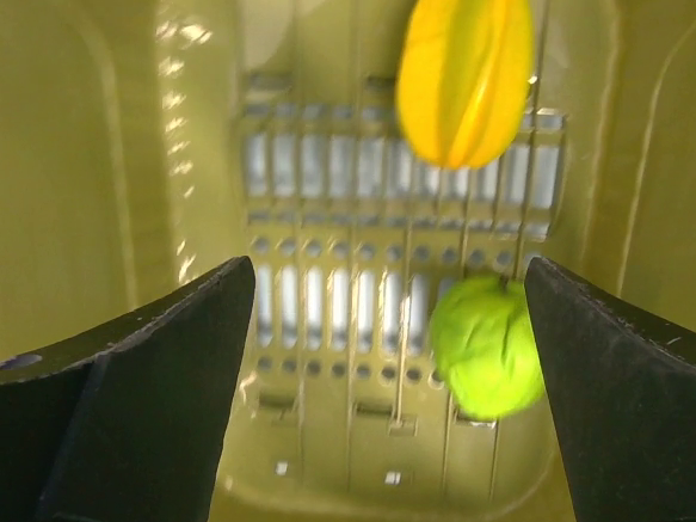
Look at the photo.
Measured horizontally, which side edge of the photo is a shorter distance from the green fruit at pixel (x=488, y=344): right or left? Right.
Which of the image's two halves, left or right, should you print if you want the green fruit at pixel (x=488, y=344) out of the print? Left.
